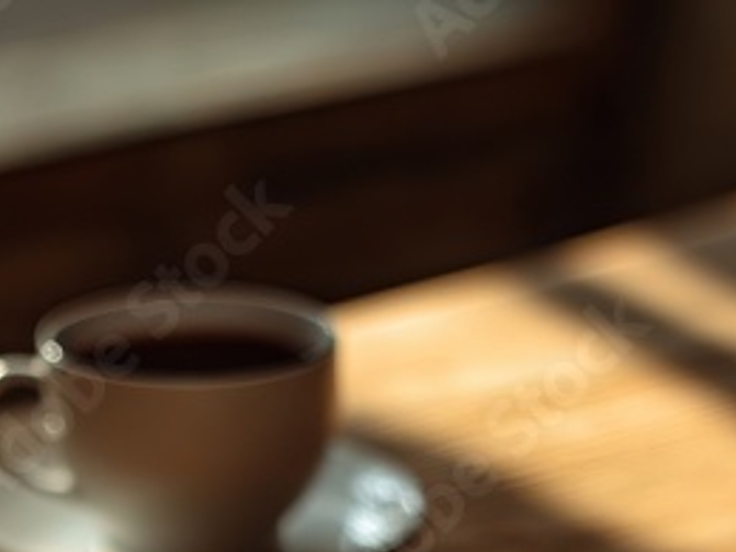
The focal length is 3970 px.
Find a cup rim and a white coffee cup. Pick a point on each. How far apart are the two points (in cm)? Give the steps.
Cup rim: pixel (182, 307), depth ≈ 121.4 cm
White coffee cup: pixel (168, 417), depth ≈ 116.1 cm
Difference across the image ≈ 3.8 cm
Depth difference = 121.4 - 116.1 = 5.3 cm
Straight-line distance = √(difference across the image² + depth difference²) = √(3.8² + 5.3²) = 6.5 cm
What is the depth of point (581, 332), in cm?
139.5
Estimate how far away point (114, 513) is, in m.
1.182
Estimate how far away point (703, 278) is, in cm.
144.8
